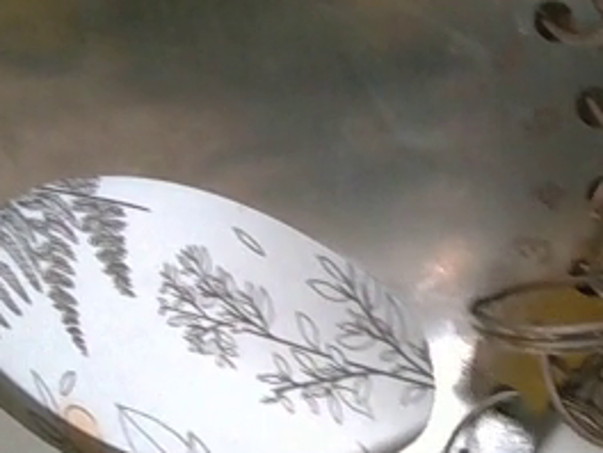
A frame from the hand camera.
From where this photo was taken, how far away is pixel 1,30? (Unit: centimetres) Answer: Its depth is about 15.1 cm.
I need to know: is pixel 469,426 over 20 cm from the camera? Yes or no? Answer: no
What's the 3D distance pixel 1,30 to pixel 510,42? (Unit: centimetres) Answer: It's about 9.3 cm.
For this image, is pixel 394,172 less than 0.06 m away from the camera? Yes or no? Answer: no
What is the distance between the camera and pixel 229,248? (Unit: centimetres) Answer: It's roughly 13.1 cm from the lens.
